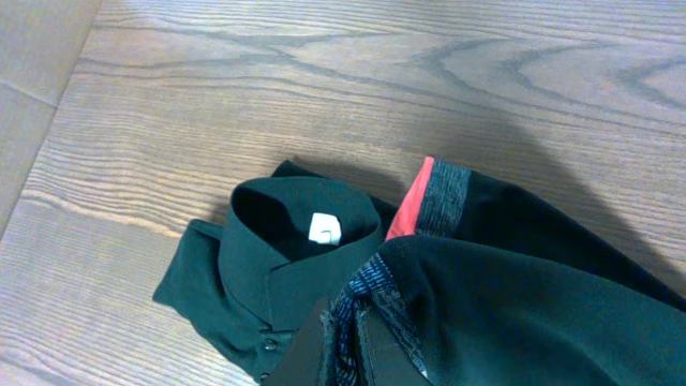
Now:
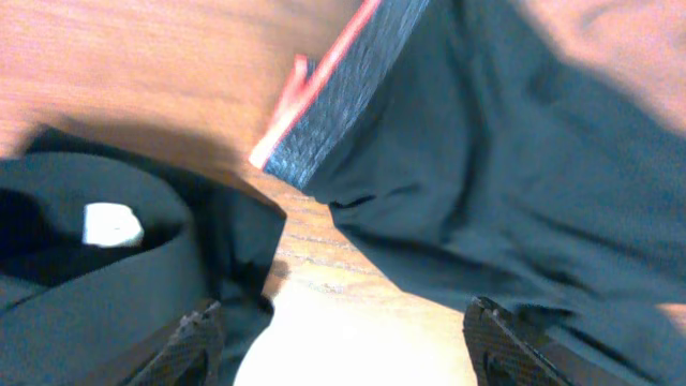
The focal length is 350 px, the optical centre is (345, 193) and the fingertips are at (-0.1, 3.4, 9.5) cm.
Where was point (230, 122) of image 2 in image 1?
[405, 165]
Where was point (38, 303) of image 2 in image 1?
[285, 271]
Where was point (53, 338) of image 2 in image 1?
[291, 296]
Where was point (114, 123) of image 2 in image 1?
[324, 162]
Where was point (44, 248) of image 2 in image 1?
[289, 237]
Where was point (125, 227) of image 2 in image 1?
[333, 231]
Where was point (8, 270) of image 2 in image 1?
[272, 247]
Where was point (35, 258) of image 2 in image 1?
[282, 244]
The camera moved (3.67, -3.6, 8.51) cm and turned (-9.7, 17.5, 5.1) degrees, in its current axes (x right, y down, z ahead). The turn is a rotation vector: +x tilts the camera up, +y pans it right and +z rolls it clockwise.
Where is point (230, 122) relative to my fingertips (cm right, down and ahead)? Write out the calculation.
Match in image 1: (405, 165)
Lens distortion: small
With the camera's turn undone = (405, 165) rotated by (9.7, -17.5, -5.1) degrees = (292, 103)
Disparity in x = 292 - 230 = 62 px
Pixels from centre = 292 - 345 = -53 px
Depth = (focal length * move right - pixels from centre * move ahead) / disparity = (350 * 3.67 - (-53) * 8.51) / 62 = (1284.5 - (-451.03)) / 62 = 1735.53 / 62 = 28.0 cm
Right of the camera = (x - centre x) * depth / focal length = (230 - 345) * 28.0 / 350 = -9.2 cm
Down from the camera = (y - centre y) * depth / focal length = (122 - 193) * 28.0 / 350 = -5.7 cm
From the fingertips = (right, down, depth) - fingertips = (-9.2, -5.7, 28.0) - (-0.1, 3.4, 9.5) = (-9.1, -9.1, 18.5) cm
Between the fingers? no
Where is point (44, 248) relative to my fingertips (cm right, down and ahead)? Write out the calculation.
Match in image 1: (289, 237)
Lens distortion: small
With the camera's turn undone = (289, 237) rotated by (9.7, -17.5, -5.1) degrees = (173, 189)
Disparity in x = 173 - 44 = 129 px
Pixels from centre = 173 - 345 = -172 px
Depth = (focal length * move right - pixels from centre * move ahead) / disparity = (350 * 3.67 - (-172) * 8.51) / 129 = (1284.5 - (-1463.72)) / 129 = 2748.22 / 129 = 21.3 cm
Right of the camera: about -18.6 cm
Down from the camera: about 3.4 cm
From the fingertips = (right, down, depth) - fingertips = (-18.6, 3.4, 21.3) - (-0.1, 3.4, 9.5) = (-18.5, 0.0, 11.8) cm
Between the fingers? no
